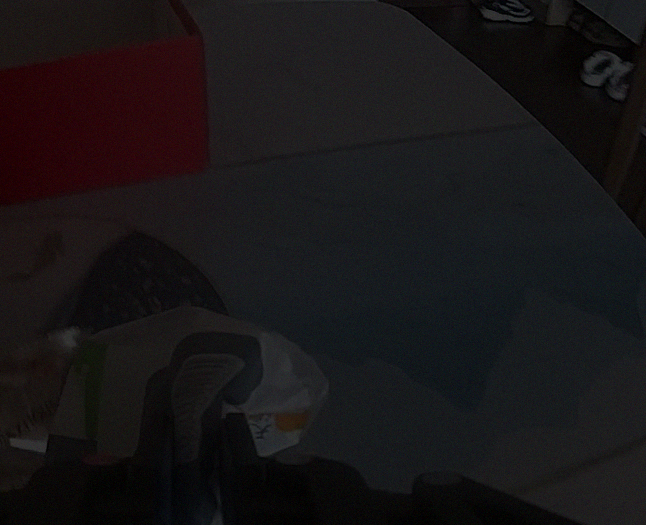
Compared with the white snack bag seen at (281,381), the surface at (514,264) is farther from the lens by 28 cm.
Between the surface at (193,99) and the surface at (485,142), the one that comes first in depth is the surface at (193,99).
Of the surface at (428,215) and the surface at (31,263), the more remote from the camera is the surface at (428,215).
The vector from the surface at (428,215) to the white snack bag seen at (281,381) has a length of 32 cm.
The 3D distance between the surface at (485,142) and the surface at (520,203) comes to 8 cm.
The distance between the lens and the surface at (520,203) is 48 cm.
